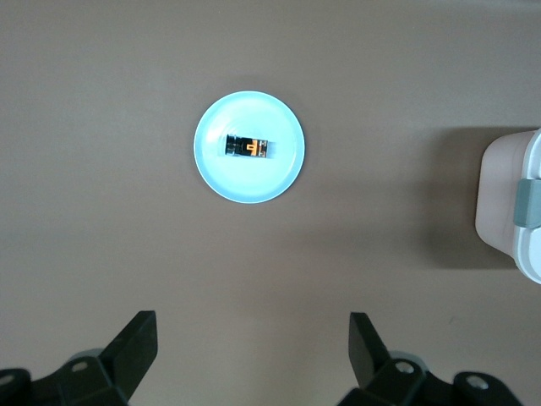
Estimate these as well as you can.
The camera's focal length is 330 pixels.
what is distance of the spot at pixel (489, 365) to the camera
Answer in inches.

25.1

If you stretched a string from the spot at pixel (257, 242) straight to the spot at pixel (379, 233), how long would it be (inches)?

8.7

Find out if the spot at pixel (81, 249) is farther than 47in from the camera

no

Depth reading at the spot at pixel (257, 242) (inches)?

23.3

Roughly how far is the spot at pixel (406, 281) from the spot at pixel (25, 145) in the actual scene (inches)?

28.3

